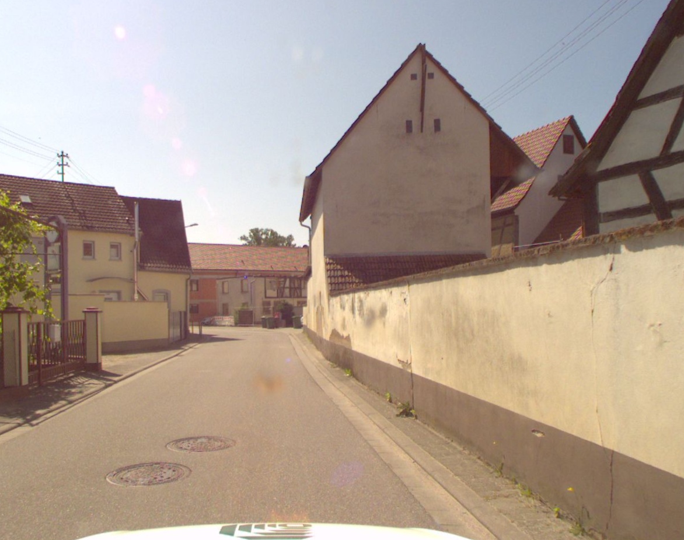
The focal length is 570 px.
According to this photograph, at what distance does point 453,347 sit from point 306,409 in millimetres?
3237

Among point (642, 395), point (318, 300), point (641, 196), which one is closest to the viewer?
point (642, 395)

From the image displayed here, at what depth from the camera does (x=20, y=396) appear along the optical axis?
971 cm

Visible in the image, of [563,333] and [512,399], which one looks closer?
[563,333]

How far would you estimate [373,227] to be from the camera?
17783mm

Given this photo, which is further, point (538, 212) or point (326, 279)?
point (538, 212)

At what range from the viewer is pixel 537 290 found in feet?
14.8

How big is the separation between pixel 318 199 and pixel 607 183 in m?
10.6

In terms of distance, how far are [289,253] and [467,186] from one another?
62.4 metres

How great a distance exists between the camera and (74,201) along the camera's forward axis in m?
29.8

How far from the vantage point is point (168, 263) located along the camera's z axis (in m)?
31.5

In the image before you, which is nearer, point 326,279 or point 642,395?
point 642,395

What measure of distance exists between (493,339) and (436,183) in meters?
13.2

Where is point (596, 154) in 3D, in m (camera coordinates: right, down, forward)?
(4.04, -1.83, 10.18)

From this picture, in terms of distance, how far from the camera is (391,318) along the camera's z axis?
9127 mm

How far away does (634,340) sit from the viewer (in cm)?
344

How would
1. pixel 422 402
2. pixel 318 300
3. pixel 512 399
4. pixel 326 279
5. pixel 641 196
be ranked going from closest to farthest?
pixel 512 399 → pixel 422 402 → pixel 641 196 → pixel 326 279 → pixel 318 300

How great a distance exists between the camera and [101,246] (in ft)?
93.9

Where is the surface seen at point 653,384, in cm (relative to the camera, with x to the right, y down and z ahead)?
(163, 62, 327)

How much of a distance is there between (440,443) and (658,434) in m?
3.29

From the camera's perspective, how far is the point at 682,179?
9.20 metres

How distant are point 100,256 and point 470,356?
1052 inches

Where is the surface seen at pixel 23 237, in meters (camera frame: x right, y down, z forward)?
(-8.64, -0.87, 14.23)
